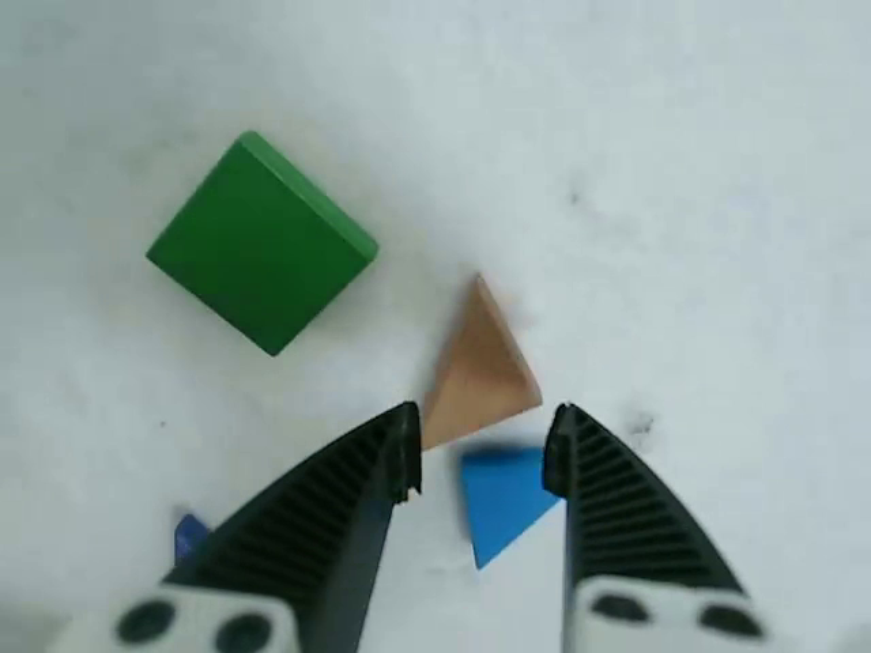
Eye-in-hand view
Which direction word would guide someone correctly about where the green square is relative to the blue triangle located at (x=506, y=497), right or left?
=> left
In a right-to-left scan of the image, is the green square met after or before the midpoint?
=> after
